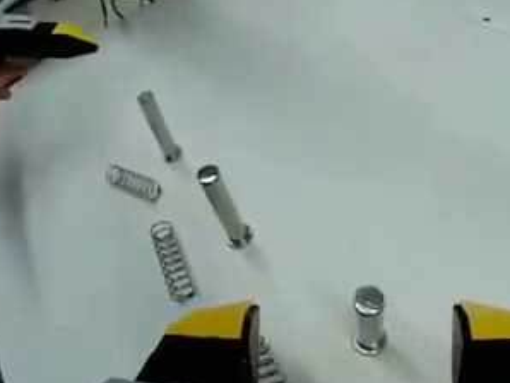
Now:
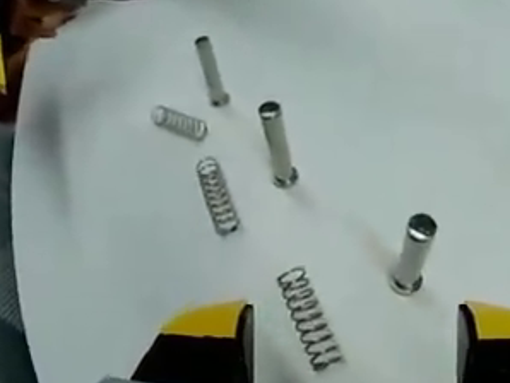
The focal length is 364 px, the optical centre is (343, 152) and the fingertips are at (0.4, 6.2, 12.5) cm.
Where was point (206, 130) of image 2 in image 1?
[159, 190]
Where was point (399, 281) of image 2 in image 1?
[362, 342]
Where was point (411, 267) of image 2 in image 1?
[371, 333]
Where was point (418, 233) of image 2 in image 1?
[366, 308]
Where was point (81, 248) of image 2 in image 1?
[49, 317]
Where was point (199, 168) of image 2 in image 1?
[153, 231]
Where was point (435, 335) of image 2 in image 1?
out of view
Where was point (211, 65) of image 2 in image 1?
[158, 121]
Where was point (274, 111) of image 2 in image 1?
[214, 175]
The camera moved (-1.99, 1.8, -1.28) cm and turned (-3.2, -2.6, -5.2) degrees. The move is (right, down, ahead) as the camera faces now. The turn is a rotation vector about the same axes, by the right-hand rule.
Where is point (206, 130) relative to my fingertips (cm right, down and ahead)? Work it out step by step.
Match in image 1: (159, 190)
Lens distortion: too large to triangulate
Depth ≈ 25.1 cm
Right of the camera ≈ -10.0 cm
Down from the camera ≈ -1.6 cm
Offset = (right, down, depth) - fingertips = (-10.0, -1.6, 25.1) - (0.4, 6.2, 12.5) = (-10.4, -7.8, 12.6) cm
Is that point where the fingertips would close? no
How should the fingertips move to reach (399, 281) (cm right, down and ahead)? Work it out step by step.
Match in image 1: (362, 342)
Lens distortion: too large to triangulate
Depth ≈ 16.9 cm
Right of the camera ≈ 2.7 cm
Down from the camera ≈ 6.3 cm
Offset = (right, down, depth) - fingertips = (2.7, 6.3, 16.9) - (0.4, 6.2, 12.5) = (2.3, 0.1, 4.4) cm
Is that point where the fingertips would close? no
